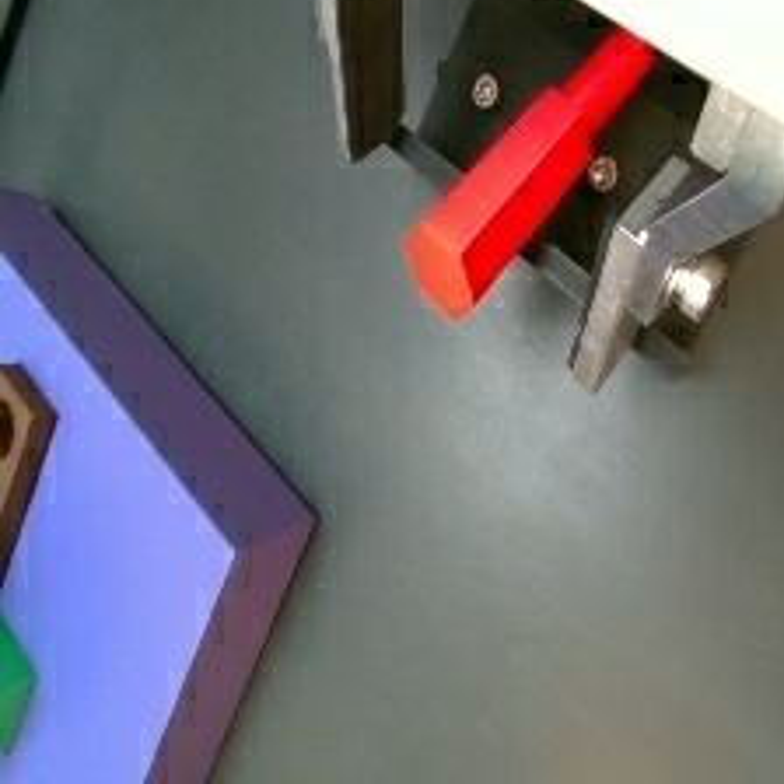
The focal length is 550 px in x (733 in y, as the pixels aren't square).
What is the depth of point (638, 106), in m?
0.189
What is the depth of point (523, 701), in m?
0.205
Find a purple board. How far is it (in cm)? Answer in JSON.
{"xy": [155, 554], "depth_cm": 20.6}
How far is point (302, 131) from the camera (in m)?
0.251
